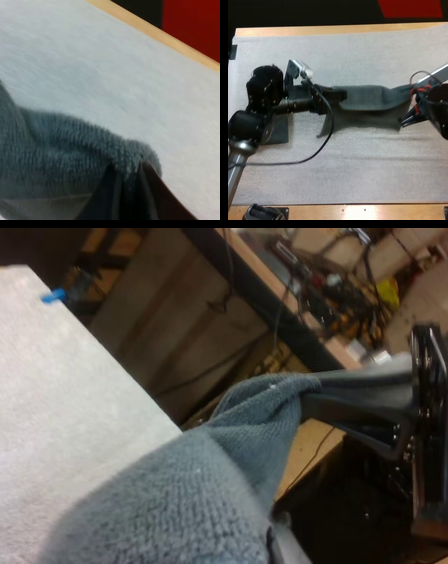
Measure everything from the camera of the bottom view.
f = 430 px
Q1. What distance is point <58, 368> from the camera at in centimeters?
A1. 56.4 cm.

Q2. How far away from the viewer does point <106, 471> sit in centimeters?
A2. 51.1 cm.

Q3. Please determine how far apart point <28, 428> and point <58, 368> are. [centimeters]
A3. 11.1 cm.

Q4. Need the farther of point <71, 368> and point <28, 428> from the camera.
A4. Point <71, 368>.

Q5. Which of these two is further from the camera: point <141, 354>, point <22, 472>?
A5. Point <141, 354>.

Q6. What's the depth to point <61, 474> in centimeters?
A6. 47.3 cm.

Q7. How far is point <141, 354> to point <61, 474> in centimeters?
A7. 86.1 cm.

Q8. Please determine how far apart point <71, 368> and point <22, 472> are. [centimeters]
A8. 17.9 cm.

